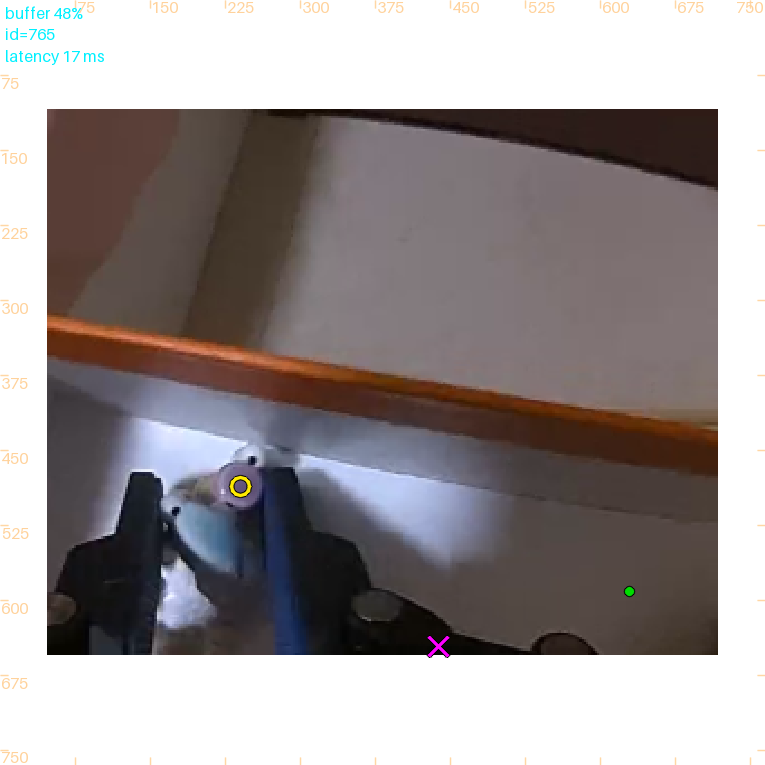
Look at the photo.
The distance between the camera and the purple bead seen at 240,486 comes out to 0.11m.
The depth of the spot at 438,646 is 0.08m.
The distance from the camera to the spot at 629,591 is 0.13m.
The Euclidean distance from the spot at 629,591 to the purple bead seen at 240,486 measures 0.09m.
